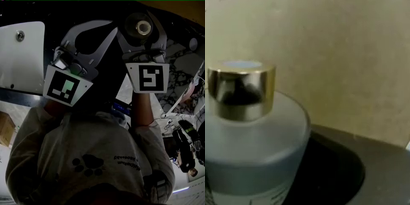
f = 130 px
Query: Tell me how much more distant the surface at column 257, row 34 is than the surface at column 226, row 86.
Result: roughly 2.4 inches
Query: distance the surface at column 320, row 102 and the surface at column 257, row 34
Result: roughly 3.9 inches
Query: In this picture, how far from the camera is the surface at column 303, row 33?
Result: roughly 4.3 inches
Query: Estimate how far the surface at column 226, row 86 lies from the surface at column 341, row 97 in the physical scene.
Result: roughly 3.9 inches
